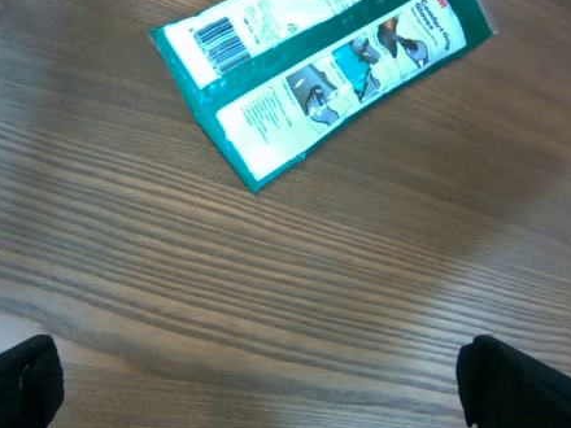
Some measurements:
Prompt: How far off is the spot at column 86, row 362 from whoever took this picture?
A) 28.6 centimetres
B) 15.6 centimetres
Response: A

Prompt: how far past the spot at column 48, row 284 is the spot at column 549, row 358, depth-wise
A) 13.3 centimetres
B) 6.5 centimetres
C) 3.2 centimetres
D) 1.6 centimetres
Response: A

Prompt: the depth at the spot at column 127, row 405?
A) 61.1 centimetres
B) 29.4 centimetres
C) 14.1 centimetres
Response: B

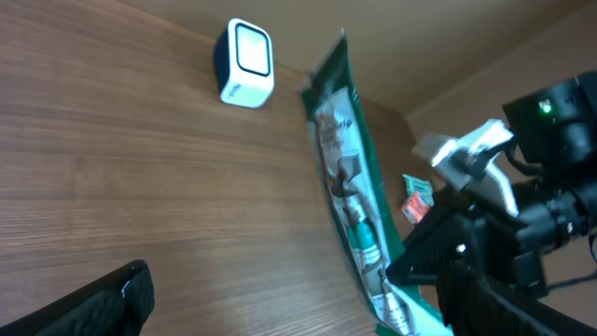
Prompt: How far off is the spot at column 229, row 228 from whoever took this picture?
A) 41.9 centimetres
B) 20.1 centimetres
Response: A

Prompt: how far past the spot at column 466, row 304 is the spot at column 388, row 19, depth-wise
A) 31.7 centimetres
B) 18.3 centimetres
C) 54.6 centimetres
Response: C

Prompt: the depth at the spot at column 76, row 132?
A) 10.3 centimetres
B) 18.9 centimetres
C) 5.6 centimetres
D) 34.6 centimetres
Response: D

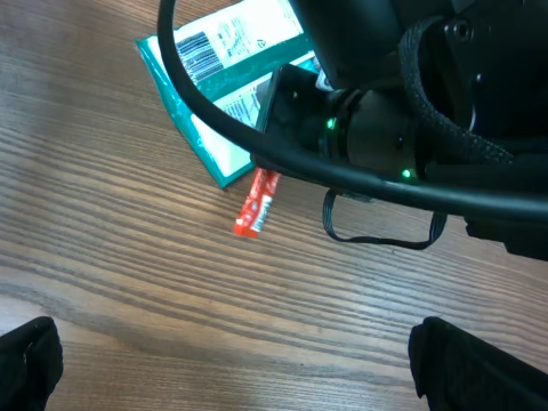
Prompt: How far off is the spot at column 244, row 183 from whoever took this picture?
A) 15.5 centimetres
B) 33.3 centimetres
Response: B

Prompt: how far past the spot at column 522, row 41 is the spot at column 104, row 381, depth-wise
A) 15.7 centimetres
B) 7.9 centimetres
Response: A

Prompt: the depth at the spot at column 233, row 264?
A) 16.4 centimetres
B) 32.5 centimetres
Response: B

